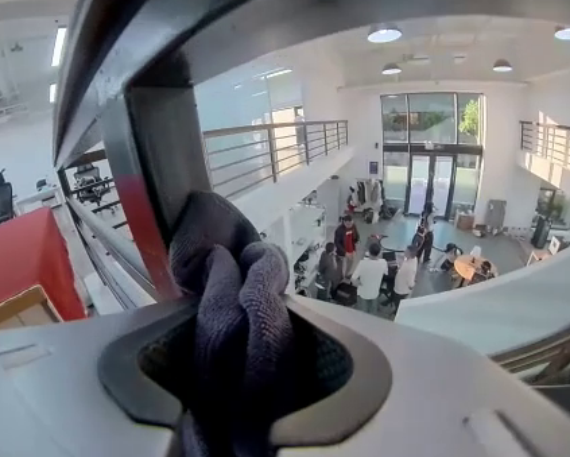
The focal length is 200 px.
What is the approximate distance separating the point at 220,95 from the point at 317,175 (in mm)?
3731

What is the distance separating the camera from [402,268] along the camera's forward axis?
345.7cm

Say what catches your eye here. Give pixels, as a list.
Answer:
- dark baluster (165, 171)
- dark grey cloth (232, 306)

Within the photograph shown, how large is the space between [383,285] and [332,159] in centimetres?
290.1

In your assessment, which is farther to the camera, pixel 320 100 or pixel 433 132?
pixel 433 132

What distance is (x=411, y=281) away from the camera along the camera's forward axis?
11.328 feet

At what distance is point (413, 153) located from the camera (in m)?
5.985

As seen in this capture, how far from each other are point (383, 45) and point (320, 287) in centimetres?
639.1

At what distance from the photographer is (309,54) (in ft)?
11.868

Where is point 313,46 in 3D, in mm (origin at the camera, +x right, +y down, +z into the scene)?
(828, -4119, 3639)

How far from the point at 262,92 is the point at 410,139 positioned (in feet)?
16.071

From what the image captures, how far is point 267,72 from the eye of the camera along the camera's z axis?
4.044 m

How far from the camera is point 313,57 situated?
149.82 inches

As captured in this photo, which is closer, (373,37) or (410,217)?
(373,37)

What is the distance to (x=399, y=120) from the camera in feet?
18.670

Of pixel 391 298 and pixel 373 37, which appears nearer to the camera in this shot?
pixel 373 37

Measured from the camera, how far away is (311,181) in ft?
12.027

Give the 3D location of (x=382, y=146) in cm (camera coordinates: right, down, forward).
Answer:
(327.2, -259.6, 620.3)
